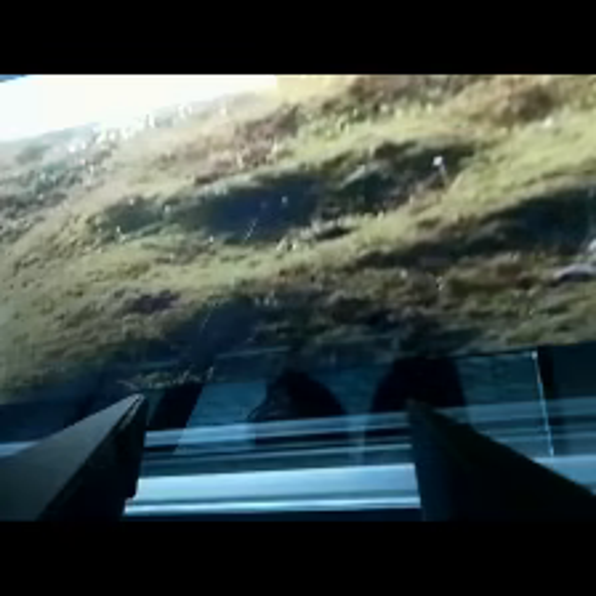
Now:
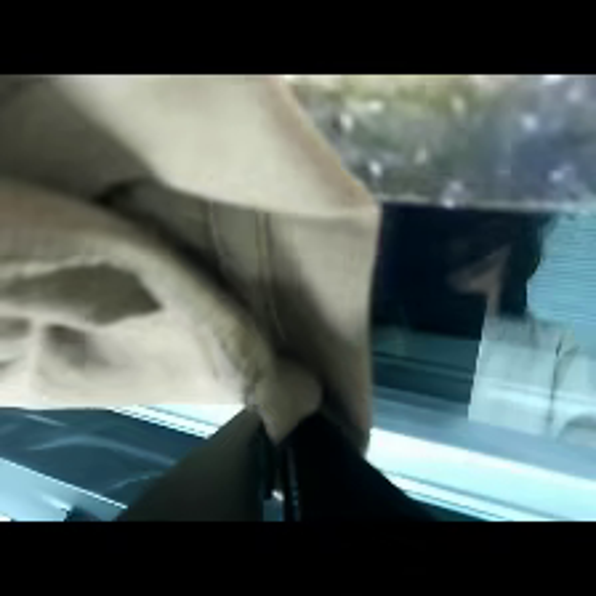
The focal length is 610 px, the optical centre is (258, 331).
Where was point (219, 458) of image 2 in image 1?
on the gripper
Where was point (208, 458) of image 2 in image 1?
on the gripper
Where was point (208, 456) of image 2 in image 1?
on the gripper
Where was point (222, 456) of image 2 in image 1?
on the gripper
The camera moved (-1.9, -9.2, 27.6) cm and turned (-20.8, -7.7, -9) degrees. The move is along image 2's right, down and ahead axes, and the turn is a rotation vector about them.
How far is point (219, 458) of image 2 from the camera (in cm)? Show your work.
In image 1: it moves with the camera, so can't triangulate
Depth by eye ~ 14.2 cm
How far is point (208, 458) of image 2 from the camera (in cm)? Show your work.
In image 1: it moves with the camera, so can't triangulate
Depth by eye ~ 14.3 cm
